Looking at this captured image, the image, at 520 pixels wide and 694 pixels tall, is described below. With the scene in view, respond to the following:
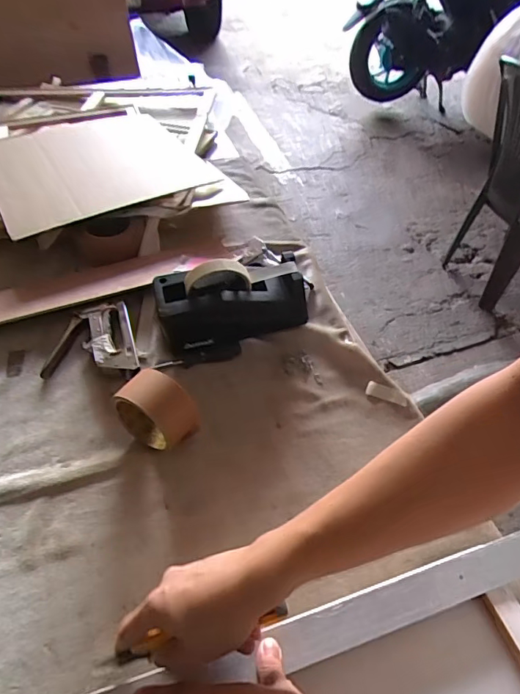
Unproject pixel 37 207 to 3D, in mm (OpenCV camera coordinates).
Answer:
(-364, -228, 773)

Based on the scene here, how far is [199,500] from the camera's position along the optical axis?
0.525 metres

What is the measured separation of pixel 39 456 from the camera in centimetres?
55.2

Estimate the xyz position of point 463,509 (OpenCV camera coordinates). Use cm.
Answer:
(14.0, 11.2, 32.2)

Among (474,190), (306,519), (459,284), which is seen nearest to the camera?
(306,519)

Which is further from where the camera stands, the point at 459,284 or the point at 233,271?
the point at 459,284

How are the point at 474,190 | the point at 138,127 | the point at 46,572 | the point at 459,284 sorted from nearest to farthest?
the point at 46,572
the point at 138,127
the point at 459,284
the point at 474,190

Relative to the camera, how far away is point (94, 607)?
448 millimetres

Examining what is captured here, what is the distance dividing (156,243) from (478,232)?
72.19 inches

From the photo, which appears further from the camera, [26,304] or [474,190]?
[474,190]

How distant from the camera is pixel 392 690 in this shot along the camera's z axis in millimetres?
405

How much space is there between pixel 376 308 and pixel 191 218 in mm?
1156

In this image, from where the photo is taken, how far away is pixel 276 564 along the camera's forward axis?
338 millimetres

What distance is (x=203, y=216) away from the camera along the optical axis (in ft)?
2.855

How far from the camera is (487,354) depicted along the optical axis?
1687 mm

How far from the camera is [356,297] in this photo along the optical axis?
6.170 feet

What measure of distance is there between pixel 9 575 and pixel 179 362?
307 mm

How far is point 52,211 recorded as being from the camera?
2.508 ft

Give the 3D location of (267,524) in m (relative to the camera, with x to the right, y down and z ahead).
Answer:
(0.008, 0.193, 0.508)

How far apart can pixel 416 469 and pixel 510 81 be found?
159.4 centimetres

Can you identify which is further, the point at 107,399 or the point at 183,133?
the point at 183,133

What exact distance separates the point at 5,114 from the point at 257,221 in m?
0.727

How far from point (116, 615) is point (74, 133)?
0.918 metres
